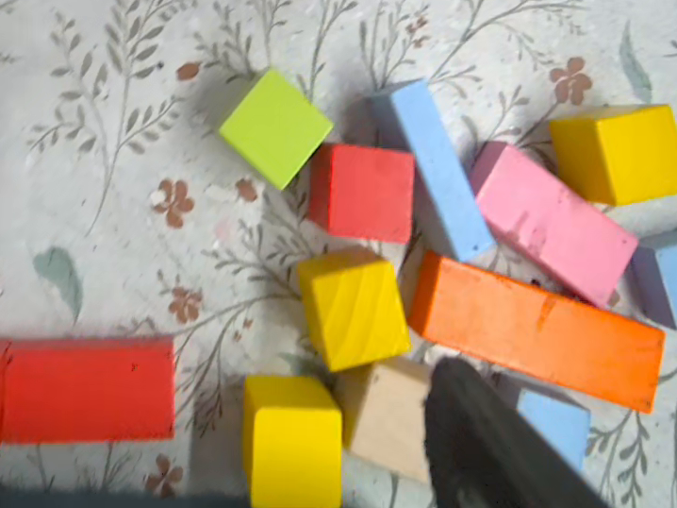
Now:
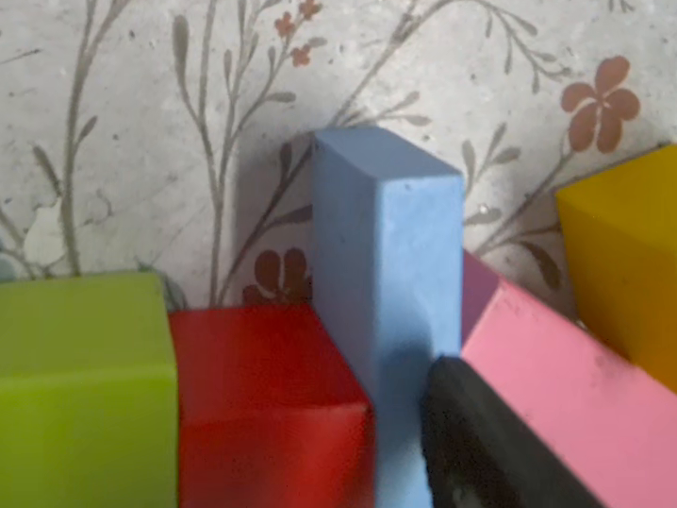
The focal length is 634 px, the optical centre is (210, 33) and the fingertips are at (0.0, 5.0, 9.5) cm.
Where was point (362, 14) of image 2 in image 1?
[447, 26]
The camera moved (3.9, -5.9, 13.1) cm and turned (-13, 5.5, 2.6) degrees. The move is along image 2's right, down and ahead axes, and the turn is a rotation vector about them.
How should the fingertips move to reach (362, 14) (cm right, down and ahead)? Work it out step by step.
Same point in image 1: (447, 26)
Lens distortion: small
Without the rotation = (447, 26) rotated by (13, -5.5, -2.6) degrees = (382, -128)
Shift in y = -128 - 14 = -142 px
Pixels from centre = -128 - 33 = -161 px
Depth = (focal length * move down - pixels from centre * move ahead) / shift = (634 * (-5.9) - (-161) * 13.1) / (-142) = (-3740.6 - (-2109.1)) / (-142) = -1631.5 / (-142) = 11.5 cm
Right of the camera = (x - centre x) * depth / focal length = (362 - 210) * 11.5 / 634 = 2.8 cm
Down from the camera = (y - centre y) * depth / focal length = (14 - 33) * 11.5 / 634 = -0.3 cm
Offset = (right, down, depth) - fingertips = (2.8, -0.3, 11.5) - (0.0, 5.0, 9.5) = (2.8, -5.3, 2.0) cm
Between the fingers? no
